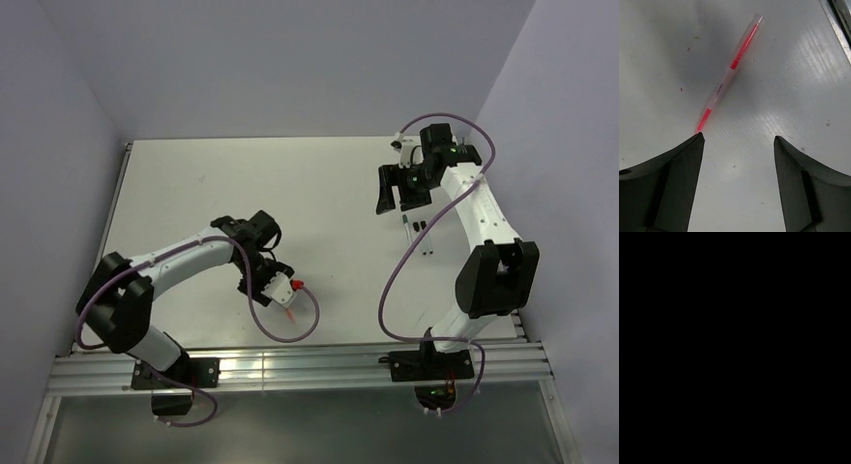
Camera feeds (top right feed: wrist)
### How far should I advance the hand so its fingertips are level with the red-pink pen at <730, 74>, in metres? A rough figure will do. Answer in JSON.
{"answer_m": 0.07}

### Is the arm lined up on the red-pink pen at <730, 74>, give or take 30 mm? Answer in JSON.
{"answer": true}

